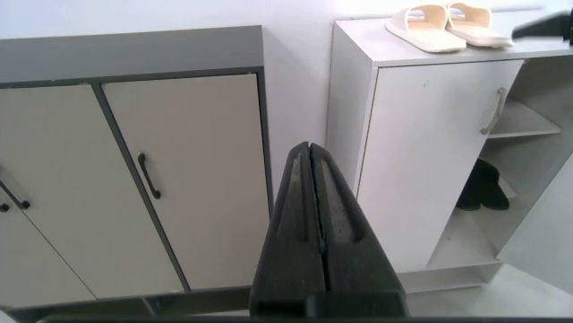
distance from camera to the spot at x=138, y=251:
606 millimetres
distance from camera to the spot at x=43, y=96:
395 millimetres
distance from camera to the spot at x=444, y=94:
450 millimetres
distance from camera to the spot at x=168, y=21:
579 millimetres
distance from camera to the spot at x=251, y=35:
534 millimetres
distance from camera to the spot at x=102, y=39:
541 millimetres
